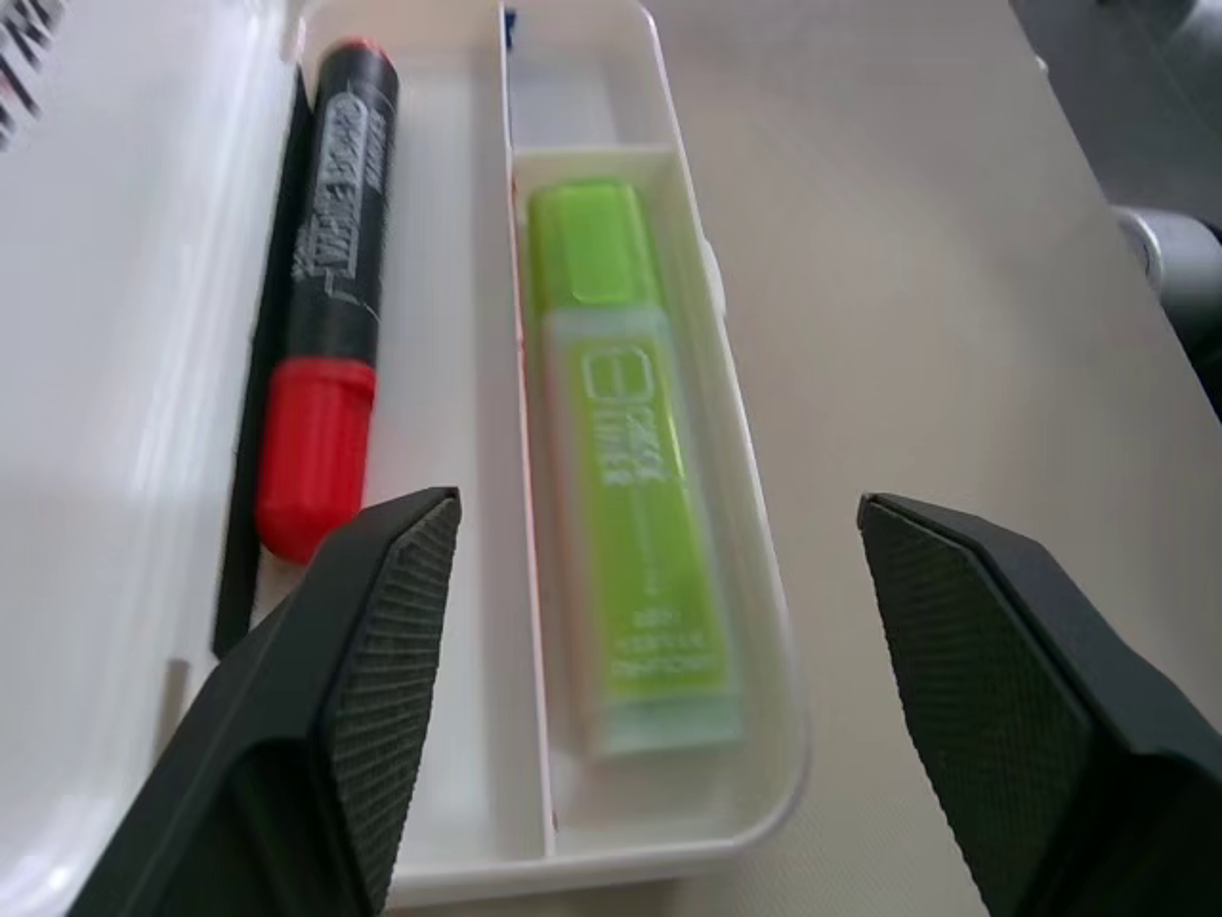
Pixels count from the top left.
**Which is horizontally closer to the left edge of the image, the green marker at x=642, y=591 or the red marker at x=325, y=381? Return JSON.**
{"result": "the red marker"}

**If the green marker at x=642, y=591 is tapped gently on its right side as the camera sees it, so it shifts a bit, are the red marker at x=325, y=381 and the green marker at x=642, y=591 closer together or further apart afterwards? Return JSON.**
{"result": "closer together"}

